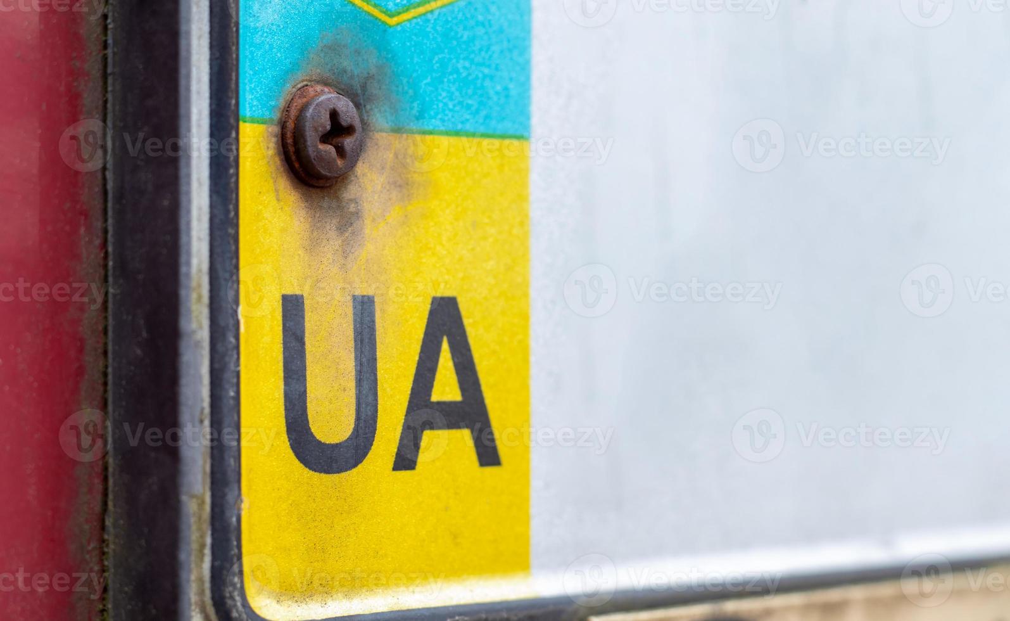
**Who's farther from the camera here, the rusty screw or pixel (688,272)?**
pixel (688,272)

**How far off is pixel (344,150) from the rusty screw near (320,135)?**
4 mm

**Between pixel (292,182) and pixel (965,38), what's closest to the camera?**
pixel (292,182)

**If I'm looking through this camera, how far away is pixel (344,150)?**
178 mm

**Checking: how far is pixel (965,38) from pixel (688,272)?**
65 mm

